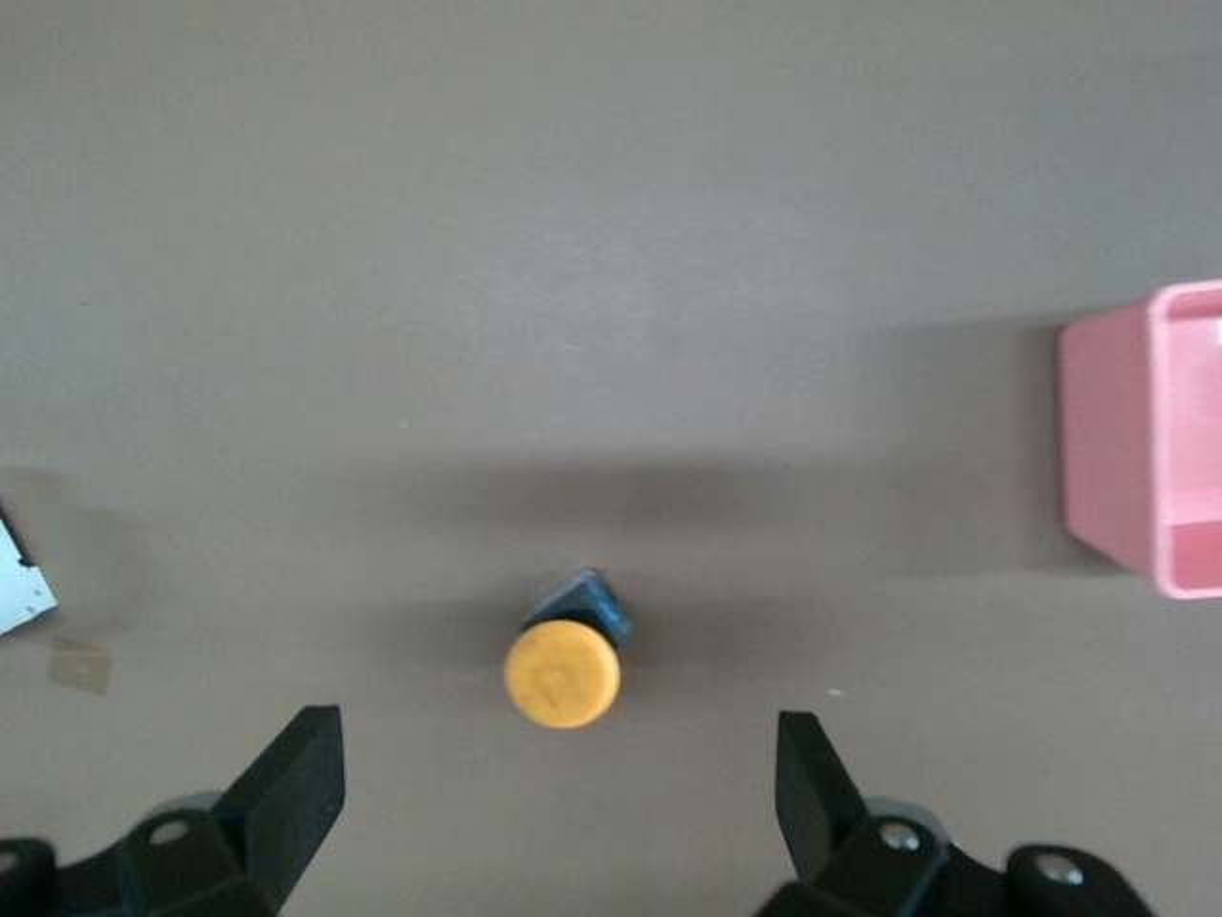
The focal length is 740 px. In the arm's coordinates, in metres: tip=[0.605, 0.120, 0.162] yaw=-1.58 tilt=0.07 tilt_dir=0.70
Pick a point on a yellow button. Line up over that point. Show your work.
Yellow button: pixel (562, 669)
Spot straight below the gripper: (604, 569)
Offset right in the image ≈ -0.011 m
Offset up in the image ≈ -0.017 m
Image right, in the arm's axes = (cos(yaw), sin(yaw)) = (cos(-1.58), sin(-1.58)) = (-0.009, -1.000)
Image up, in the arm's axes = (-sin(yaw), cos(yaw)) = (1.000, -0.009)
Move = offset right × image right + offset up × image up = -0.011 × (-0.009, -1.000) + (-0.017) × (1.000, -0.009) = (-0.017, 0.011) m
Goal = tip + move = (0.605, 0.120) + (-0.017, 0.011) = (0.588, 0.131) m
Distance to move = √((-0.017)² + 0.011²) = 0.02025 m
Already lined up (within 0.02 m)? 0.02025 ≥ 0.02, so no
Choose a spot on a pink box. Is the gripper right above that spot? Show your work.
Pink box: pixel (1142, 362)
Spot straight below the gripper: (604, 569)
Offset right in the image ≈ 0.195 m
Offset up in the image ≈ 0.086 m
Image right, in the arm's axes = (cos(yaw), sin(yaw)) = (cos(-1.58), sin(-1.58)) = (-0.009, -1.000)
Image up, in the arm's axes = (-sin(yaw), cos(yaw)) = (1.000, -0.009)
Move = offset right × image right + offset up × image up = 0.195 × (-0.009, -1.000) + 0.086 × (1.000, -0.009) = (0.084, -0.196) m
Goal = tip + move = (0.605, 0.120) + (0.084, -0.196) = (0.689, -0.076) m
Distance to move = √(0.084² + (-0.196)²) = 0.213 m
Lined up (within 0.02 m)? 0.213 ≥ 0.02, so no
